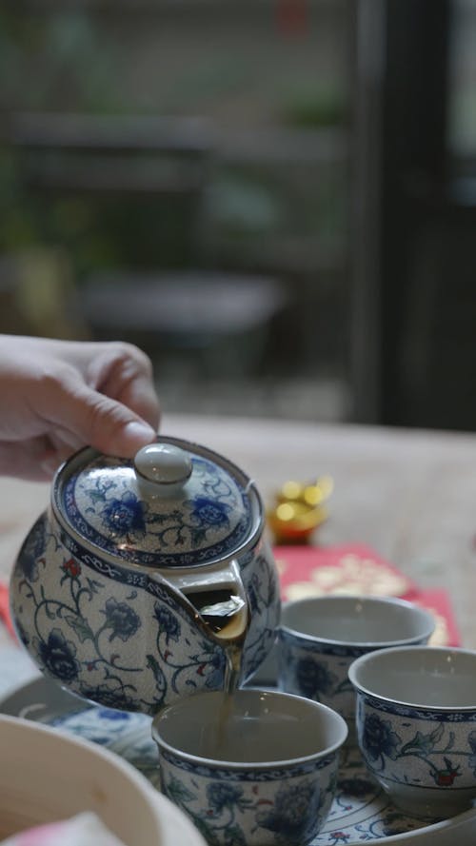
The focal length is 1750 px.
Is the white ceramic teacup located at <342, 642>'s width bigger than 4cm? Reply YES or NO.
YES

How far apart, point to point, are the teapot lid located at <158, 505> and the white ceramic teacup located at <342, 642>? Answer in centimeters. Round it.
10

Estimate the actual length of the teapot lid. Answer in centimeters. Round it.
8

What's the depth of the white ceramic teacup located at <342, 642> in this frame? Answer in centimeters. Round it.
73

